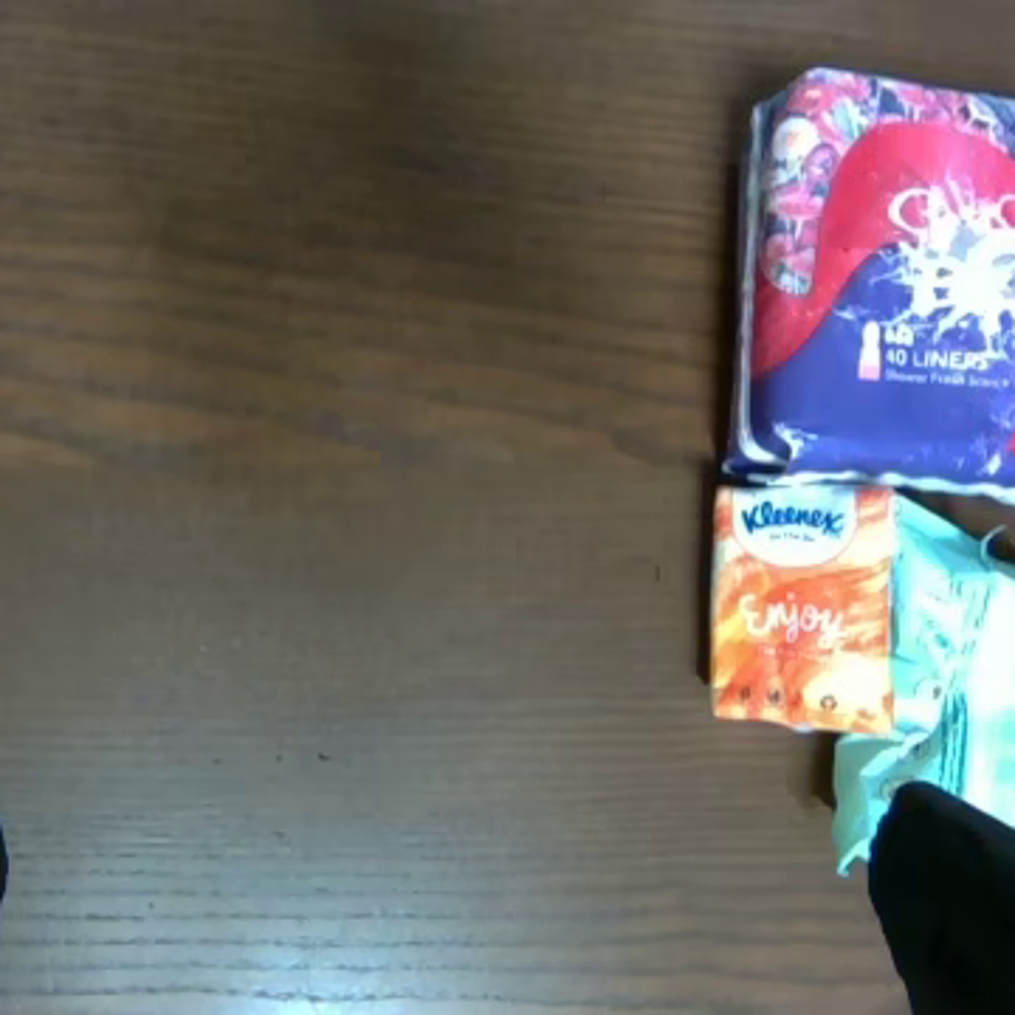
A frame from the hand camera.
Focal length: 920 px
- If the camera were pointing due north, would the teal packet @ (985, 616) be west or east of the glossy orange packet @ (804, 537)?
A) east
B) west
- A)
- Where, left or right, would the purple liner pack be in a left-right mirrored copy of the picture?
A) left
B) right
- A)
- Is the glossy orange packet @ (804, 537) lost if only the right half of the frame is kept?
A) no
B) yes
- A)
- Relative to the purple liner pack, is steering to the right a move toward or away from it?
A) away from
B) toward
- B)
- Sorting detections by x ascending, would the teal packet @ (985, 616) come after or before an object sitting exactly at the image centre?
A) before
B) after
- B)
